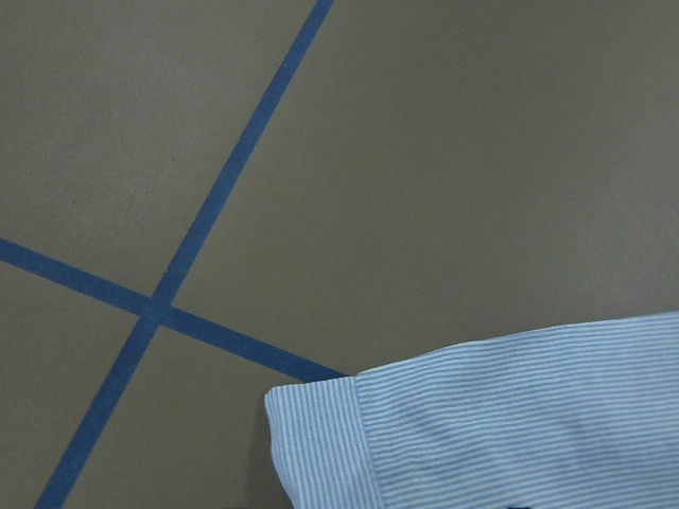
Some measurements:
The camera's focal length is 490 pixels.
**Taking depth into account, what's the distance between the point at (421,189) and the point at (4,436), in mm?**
228 millimetres

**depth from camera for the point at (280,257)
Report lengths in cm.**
25.0 centimetres

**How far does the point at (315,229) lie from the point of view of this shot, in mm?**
258 millimetres

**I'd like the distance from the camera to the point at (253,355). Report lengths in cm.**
22.9 centimetres

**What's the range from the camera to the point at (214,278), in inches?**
9.5 inches

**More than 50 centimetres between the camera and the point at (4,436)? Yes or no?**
no

